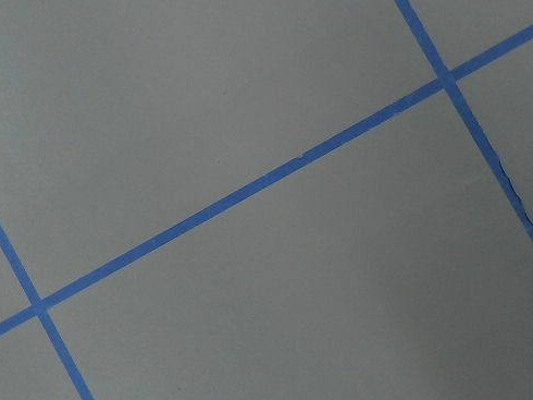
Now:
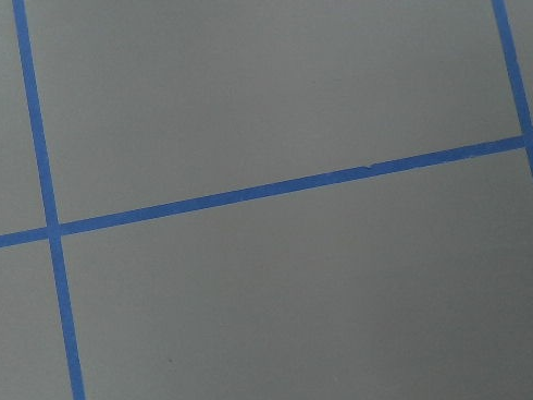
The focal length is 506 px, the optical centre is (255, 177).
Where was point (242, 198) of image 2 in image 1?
[194, 224]
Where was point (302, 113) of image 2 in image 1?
[224, 126]
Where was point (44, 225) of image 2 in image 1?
[28, 304]
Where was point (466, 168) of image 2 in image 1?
[393, 127]
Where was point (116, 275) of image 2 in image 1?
[107, 328]
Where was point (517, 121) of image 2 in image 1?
[429, 65]
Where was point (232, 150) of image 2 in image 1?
[171, 183]
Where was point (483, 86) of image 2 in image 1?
[386, 42]
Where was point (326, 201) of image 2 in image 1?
[272, 201]
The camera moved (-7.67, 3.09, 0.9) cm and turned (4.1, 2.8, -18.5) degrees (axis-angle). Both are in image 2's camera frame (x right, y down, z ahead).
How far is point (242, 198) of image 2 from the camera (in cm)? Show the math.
In image 1: (194, 224)
Lens distortion: small
With the camera's turn undone = (194, 224) rotated by (-4.1, -2.8, 18.5) degrees = (151, 234)
Parallax in x = 151 − 242 = -91 px
Pixels from centre = 151 − 255 = -104 px
Depth = (focal length × move right − pixels from centre × move ahead) / parallax = (506 × (-7.67) − (-104) × 0.9) / (-91) = (-3881.02 − (-93.6)) / (-91) = -3787.42 / (-91) = 41.6 cm
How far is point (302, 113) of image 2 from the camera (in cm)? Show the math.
In image 1: (224, 126)
Lens distortion: small
With the camera's turn undone = (224, 126) rotated by (-4.1, -2.8, 18.5) degrees = (212, 151)
Parallax in x = 212 − 302 = -90 px
Pixels from centre = 212 − 255 = -43 px
Depth = (focal length × move right − pixels from centre × move ahead) / parallax = (506 × (-7.67) − (-43) × 0.9) / (-90) = (-3881.02 − (-38.7)) / (-90) = -3842.32 / (-90) = 42.7 cm
